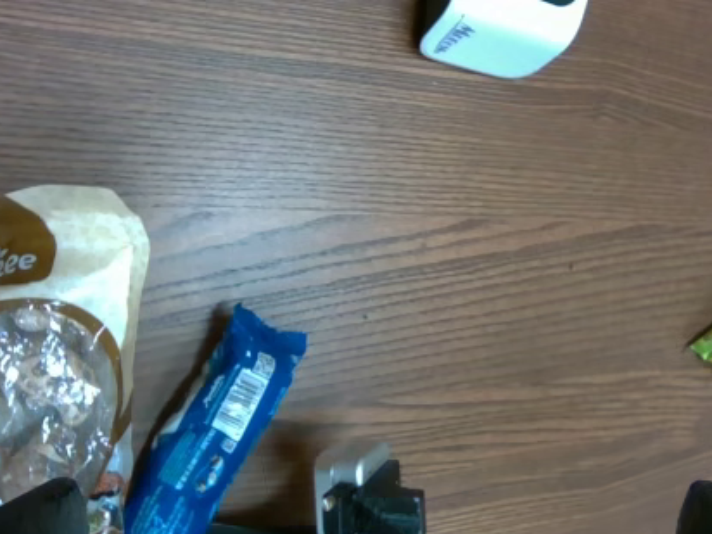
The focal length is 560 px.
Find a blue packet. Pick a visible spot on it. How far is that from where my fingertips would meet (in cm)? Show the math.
Where the fingertips would meet: pixel (367, 511), depth ≈ 9.5 cm
Blue packet: pixel (208, 438), depth ≈ 29.2 cm
Ahead = object depth - fingertip depth = 29.2 - 9.5 = 19.7 cm
Right of the fingertips ≈ -8.5 cm
Down from the fingertips ≈ 3.1 cm
Total distance = √(ahead² + right² + down²) = √(19.7² + (-8.5)² + 3.1²) = 21.7 cm
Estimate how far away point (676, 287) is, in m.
0.471
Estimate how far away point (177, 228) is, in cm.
31.5
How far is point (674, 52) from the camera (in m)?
0.456
